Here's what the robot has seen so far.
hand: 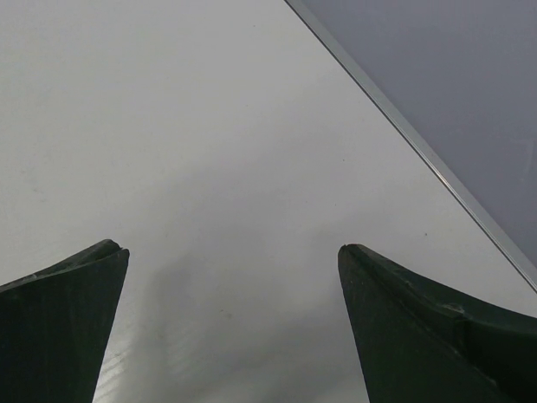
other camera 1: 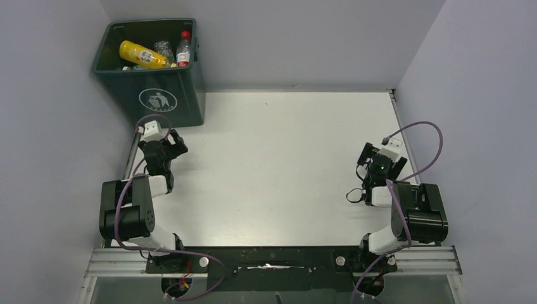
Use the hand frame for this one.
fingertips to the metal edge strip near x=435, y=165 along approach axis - 0.093 m.
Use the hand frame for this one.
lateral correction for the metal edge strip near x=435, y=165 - Right.
